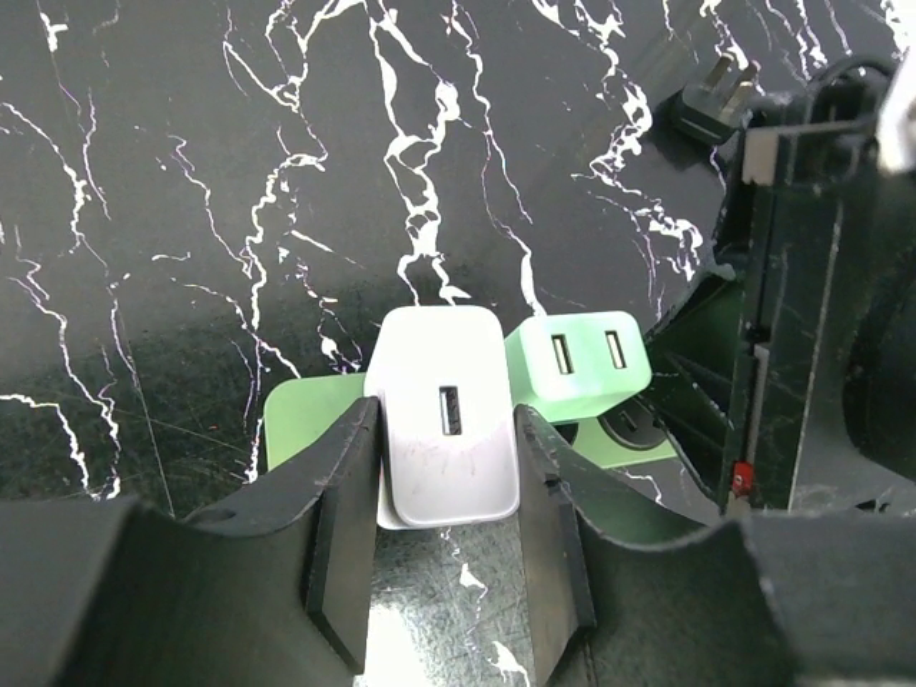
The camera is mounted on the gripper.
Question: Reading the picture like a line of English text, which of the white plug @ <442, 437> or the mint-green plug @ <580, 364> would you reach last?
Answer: the mint-green plug

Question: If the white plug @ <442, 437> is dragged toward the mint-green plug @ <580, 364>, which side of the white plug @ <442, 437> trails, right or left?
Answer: left

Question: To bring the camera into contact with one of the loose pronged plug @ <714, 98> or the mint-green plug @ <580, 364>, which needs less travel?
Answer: the mint-green plug

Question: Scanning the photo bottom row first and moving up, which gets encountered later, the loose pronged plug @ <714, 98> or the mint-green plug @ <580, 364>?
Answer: the loose pronged plug

